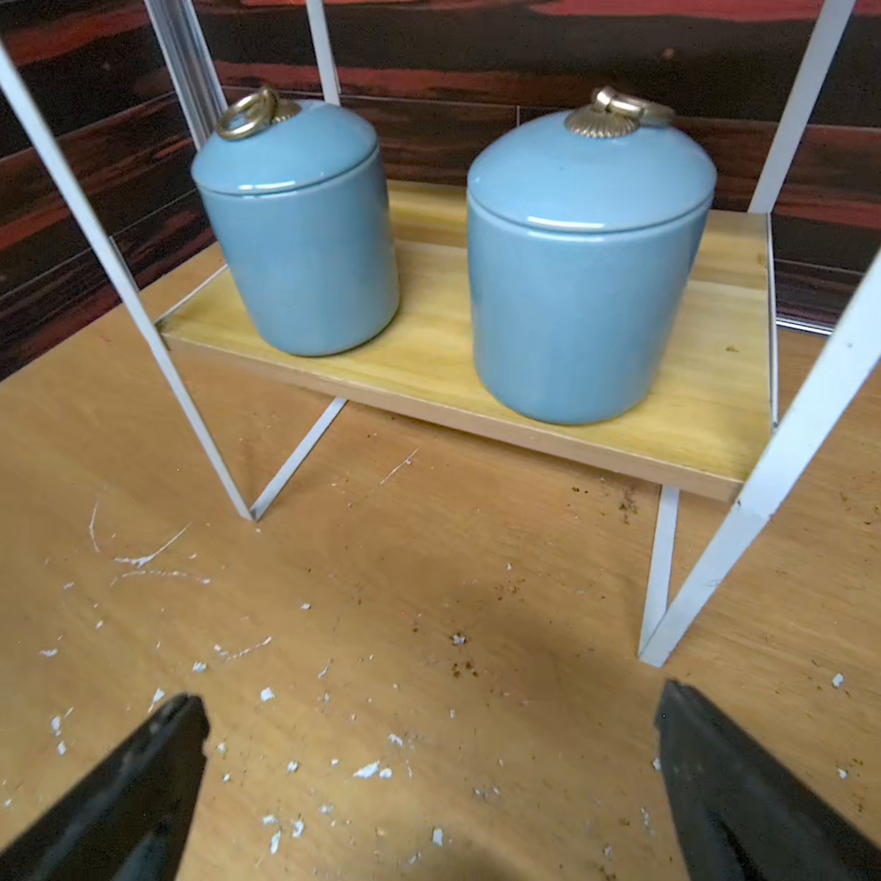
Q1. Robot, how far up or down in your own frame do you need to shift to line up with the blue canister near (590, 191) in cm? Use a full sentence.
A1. In the end effector frame, the vertical misalignment between the approach axis and the blue canister near (590, 191) is 8.4 cm up.

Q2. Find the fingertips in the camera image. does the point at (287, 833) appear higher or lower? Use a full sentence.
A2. The point at (287, 833) is lower in the camera image.

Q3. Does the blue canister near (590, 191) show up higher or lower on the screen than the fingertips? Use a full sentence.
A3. The blue canister near (590, 191) is higher in the picture.

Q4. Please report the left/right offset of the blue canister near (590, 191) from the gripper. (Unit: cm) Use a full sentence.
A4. The left-right offset of the blue canister near (590, 191) with respect to the end effector is 4.6 cm to the right.

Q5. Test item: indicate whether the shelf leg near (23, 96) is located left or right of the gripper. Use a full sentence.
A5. Measured against the claw, the shelf leg near (23, 96) lies left.

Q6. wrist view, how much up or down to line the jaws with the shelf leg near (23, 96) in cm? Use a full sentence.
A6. The end-effector-frame vertical offset from the gripper line to the shelf leg near (23, 96) comes out to 11.1 cm up.

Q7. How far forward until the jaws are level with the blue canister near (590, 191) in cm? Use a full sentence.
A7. Moving straight along its axis, the tool tip reaches the level of the blue canister near (590, 191) after 9.0 cm.

